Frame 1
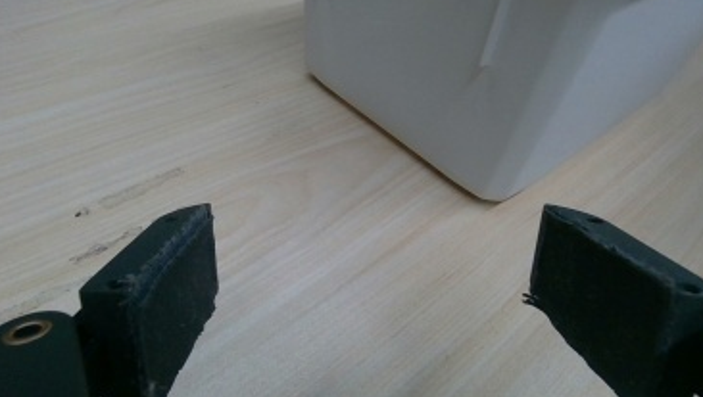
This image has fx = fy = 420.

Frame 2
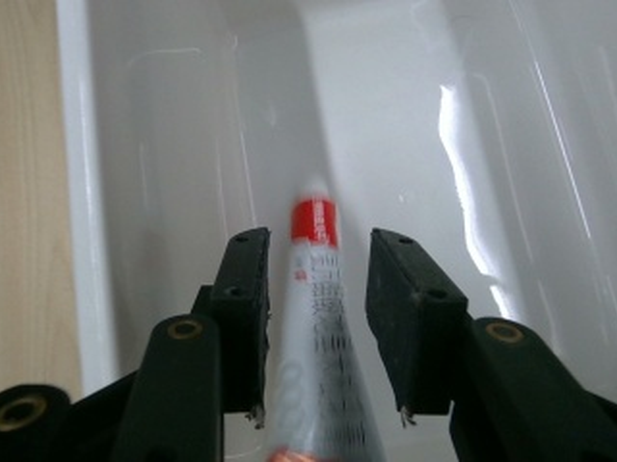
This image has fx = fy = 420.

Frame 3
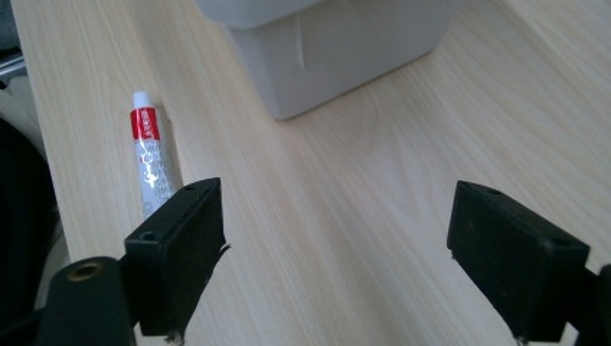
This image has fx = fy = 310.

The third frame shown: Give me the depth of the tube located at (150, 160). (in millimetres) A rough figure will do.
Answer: 231
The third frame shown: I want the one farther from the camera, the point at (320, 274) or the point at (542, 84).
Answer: point at (542, 84)
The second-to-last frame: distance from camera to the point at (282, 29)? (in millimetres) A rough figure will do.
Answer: 231
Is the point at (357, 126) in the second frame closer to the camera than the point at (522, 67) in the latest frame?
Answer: Yes.
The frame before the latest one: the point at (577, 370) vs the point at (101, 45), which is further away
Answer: point at (101, 45)
